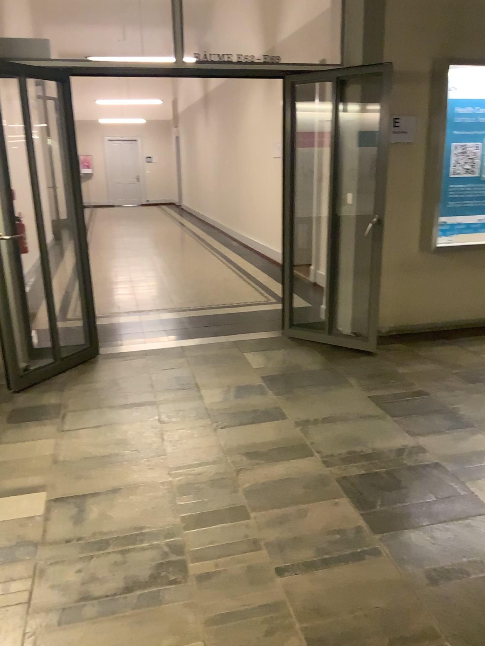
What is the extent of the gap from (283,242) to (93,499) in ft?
8.57

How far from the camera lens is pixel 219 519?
7.62ft

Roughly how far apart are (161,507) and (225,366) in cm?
166

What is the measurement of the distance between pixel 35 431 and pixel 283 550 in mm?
1687

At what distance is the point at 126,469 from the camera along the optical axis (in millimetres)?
2707

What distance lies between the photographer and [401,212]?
4523mm

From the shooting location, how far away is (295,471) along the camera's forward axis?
8.75 feet

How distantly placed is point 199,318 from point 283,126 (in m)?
1.82

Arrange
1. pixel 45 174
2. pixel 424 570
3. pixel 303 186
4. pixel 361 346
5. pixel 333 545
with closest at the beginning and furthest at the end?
1. pixel 424 570
2. pixel 333 545
3. pixel 45 174
4. pixel 361 346
5. pixel 303 186

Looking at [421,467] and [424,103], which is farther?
[424,103]

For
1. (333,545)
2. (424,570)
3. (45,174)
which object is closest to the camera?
(424,570)

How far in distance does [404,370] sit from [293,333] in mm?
1048

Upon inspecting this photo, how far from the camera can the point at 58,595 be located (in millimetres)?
1935

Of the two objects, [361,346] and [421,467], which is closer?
[421,467]

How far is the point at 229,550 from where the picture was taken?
2.14 metres

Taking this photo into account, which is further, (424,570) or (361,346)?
(361,346)

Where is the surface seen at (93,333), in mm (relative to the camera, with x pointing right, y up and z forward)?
(-1169, -136, 4254)

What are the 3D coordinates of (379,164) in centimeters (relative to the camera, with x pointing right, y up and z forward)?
(112, 123, 437)

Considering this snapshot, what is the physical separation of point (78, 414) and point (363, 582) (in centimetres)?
200

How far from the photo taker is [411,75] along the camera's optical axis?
13.9ft

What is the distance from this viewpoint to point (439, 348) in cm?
439

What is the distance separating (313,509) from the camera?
7.79 ft

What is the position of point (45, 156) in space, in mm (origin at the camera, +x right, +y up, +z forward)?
(-1469, 1196, 4035)
